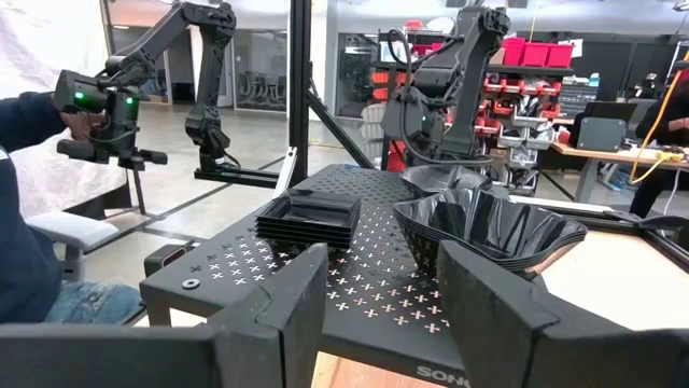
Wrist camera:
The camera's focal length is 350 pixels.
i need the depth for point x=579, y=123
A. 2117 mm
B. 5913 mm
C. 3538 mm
A

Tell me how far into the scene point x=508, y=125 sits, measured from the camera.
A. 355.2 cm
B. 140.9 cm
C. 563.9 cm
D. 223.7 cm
D

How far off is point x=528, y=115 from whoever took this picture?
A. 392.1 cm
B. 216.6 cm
B

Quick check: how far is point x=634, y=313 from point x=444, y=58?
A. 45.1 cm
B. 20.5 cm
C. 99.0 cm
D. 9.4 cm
A

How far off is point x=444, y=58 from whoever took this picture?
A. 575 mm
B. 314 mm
A

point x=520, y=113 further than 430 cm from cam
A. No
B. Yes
A

